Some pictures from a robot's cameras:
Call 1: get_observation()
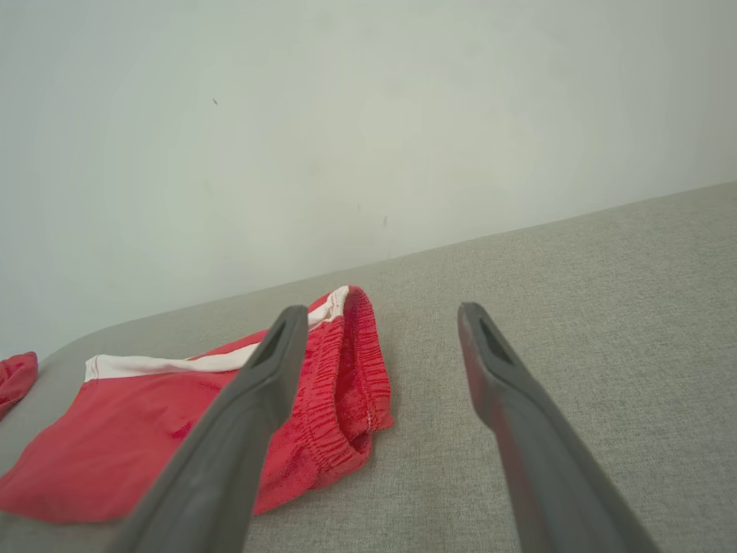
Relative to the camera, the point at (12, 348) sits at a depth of 38.9 in.
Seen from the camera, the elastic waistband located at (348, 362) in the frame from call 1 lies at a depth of 8.9 in.
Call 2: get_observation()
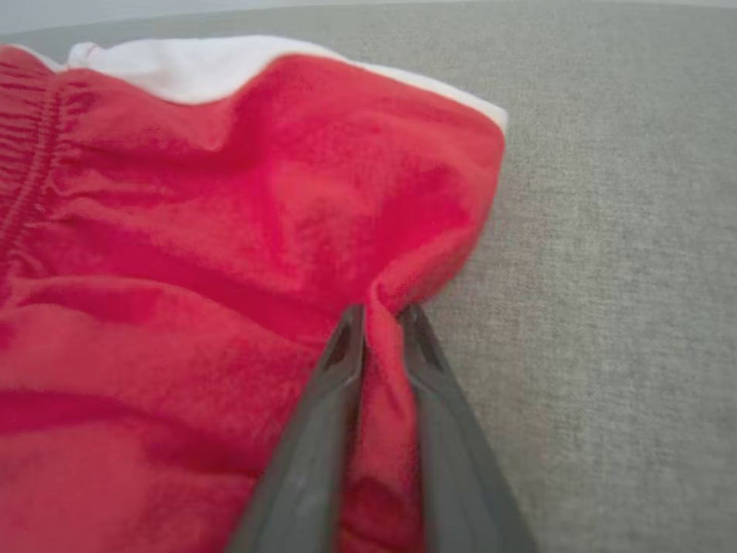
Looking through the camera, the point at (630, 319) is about 3.6 in away.
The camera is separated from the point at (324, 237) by 4.2 in.
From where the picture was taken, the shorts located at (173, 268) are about 4.5 in away.
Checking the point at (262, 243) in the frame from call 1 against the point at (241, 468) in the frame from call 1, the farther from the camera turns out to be the point at (262, 243) in the frame from call 1.
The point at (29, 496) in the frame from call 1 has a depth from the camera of 9.8 in.
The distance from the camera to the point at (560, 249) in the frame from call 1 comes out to 13.3 in.
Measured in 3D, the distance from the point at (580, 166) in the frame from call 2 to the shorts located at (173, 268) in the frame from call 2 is 5.3 in.
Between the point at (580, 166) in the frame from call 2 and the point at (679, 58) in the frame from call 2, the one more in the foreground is the point at (580, 166) in the frame from call 2.
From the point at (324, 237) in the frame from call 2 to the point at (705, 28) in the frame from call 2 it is 8.3 in.
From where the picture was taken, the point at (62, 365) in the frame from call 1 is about 20.6 in away.
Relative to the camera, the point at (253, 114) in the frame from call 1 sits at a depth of 23.6 in.
